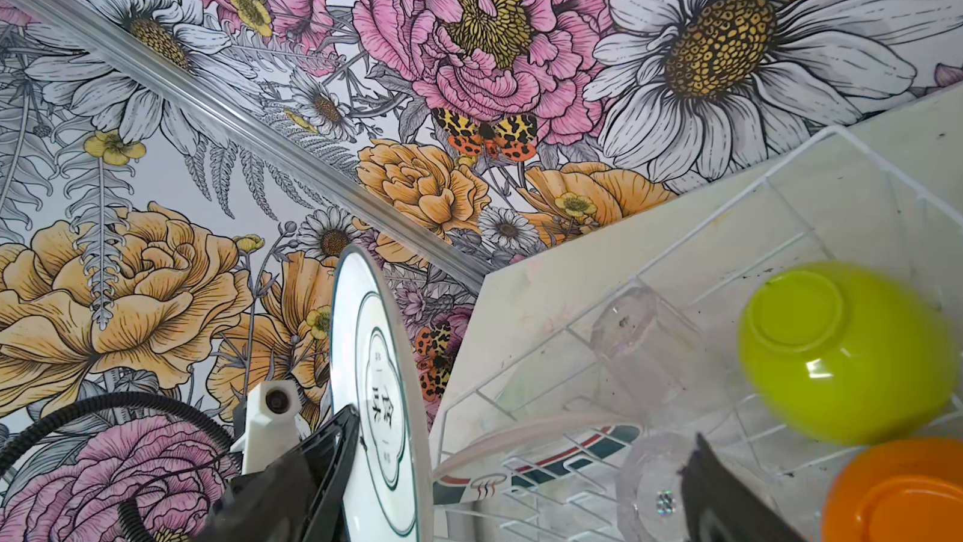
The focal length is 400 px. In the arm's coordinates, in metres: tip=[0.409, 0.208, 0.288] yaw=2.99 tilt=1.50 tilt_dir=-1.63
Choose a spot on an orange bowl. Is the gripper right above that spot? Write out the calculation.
Orange bowl: pixel (939, 512)
Going straight down, the gripper lands: below the image
Offset right in the image ≈ 0.051 m
Offset up in the image ≈ 0.029 m
Image right, in the arm's axes = (cos(yaw), sin(yaw)) = (cos(2.99), sin(2.99)) = (-0.989, 0.151)
Image up, in the arm's axes = (-sin(yaw), cos(yaw)) = (-0.151, -0.989)
Move = offset right × image right + offset up × image up = 0.051 × (-0.989, 0.151) + 0.029 × (-0.151, -0.989) = (-0.055, -0.021) m
Goal = tip + move = (0.409, 0.208) + (-0.055, -0.021) = (0.354, 0.187) m
Length of the move = √((-0.055)² + (-0.021)²) = 0.059 m
Lined up (within 0.02 m)? 0.059 ≥ 0.02, so no
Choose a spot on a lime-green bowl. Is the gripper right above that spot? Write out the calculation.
Lime-green bowl: pixel (847, 351)
Going straight down, the gripper lands: below the image
Offset right in the image ≈ 0.065 m
Offset up in the image ≈ 0.101 m
Image right, in the arm's axes = (cos(yaw), sin(yaw)) = (cos(2.99), sin(2.99)) = (-0.989, 0.151)
Image up, in the arm's axes = (-sin(yaw), cos(yaw)) = (-0.151, -0.989)
Move = offset right × image right + offset up × image up = 0.065 × (-0.989, 0.151) + 0.101 × (-0.151, -0.989) = (-0.080, -0.090) m
Goal = tip + move = (0.409, 0.208) + (-0.080, -0.090) = (0.329, 0.118) m
Length of the move = √((-0.080)² + (-0.090)²) = 0.120 m
Lined up (within 0.02 m)? 0.120 ≥ 0.02, so no
